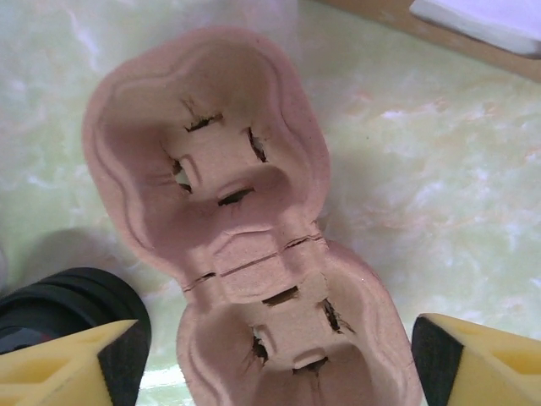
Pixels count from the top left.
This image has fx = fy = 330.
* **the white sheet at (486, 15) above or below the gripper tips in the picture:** above
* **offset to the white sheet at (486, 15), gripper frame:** right 4.5 in / up 3.6 in / forward 5.3 in
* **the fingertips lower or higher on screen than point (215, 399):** higher
